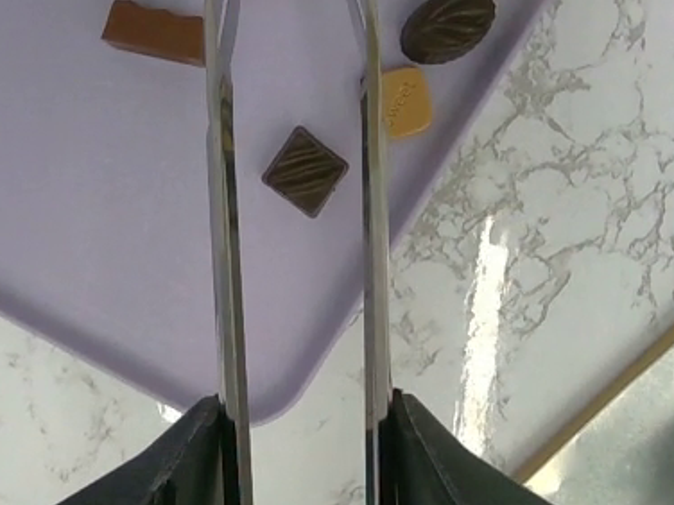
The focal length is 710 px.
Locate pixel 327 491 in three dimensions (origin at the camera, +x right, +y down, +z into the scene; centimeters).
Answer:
(-0.5, 11.1, 31.9)

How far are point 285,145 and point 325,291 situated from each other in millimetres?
62

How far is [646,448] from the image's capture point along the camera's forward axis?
1.050 feet

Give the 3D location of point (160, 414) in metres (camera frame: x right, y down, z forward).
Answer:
(-0.079, 0.073, 0.308)

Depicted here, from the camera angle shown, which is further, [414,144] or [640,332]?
[640,332]

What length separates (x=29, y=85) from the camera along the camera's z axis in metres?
0.279

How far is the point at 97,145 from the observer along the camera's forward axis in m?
0.284

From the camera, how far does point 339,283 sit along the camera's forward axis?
0.299 metres

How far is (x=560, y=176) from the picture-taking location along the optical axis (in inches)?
11.77

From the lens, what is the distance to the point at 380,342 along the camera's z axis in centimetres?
30.4

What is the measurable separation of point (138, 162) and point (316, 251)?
0.264 ft

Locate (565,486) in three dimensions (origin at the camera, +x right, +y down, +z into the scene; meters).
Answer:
(0.107, 0.109, 0.322)

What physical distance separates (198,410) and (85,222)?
0.183 meters

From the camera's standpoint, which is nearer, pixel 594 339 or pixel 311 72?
pixel 311 72

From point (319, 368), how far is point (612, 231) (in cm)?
13.8

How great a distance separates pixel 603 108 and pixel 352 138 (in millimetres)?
103

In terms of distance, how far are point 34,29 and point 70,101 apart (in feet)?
0.095

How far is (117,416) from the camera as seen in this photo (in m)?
0.307

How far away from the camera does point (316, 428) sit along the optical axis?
0.313 metres

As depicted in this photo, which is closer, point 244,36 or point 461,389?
point 244,36

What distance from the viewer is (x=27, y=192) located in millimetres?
286
